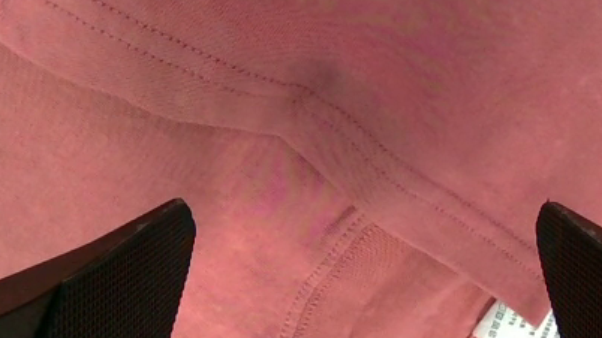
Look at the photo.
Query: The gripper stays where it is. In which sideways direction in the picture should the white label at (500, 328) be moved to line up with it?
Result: left
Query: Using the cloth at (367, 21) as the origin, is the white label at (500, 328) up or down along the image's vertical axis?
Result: down
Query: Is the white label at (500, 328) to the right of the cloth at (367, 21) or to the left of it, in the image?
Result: right
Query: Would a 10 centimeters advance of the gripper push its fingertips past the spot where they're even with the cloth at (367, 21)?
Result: Yes
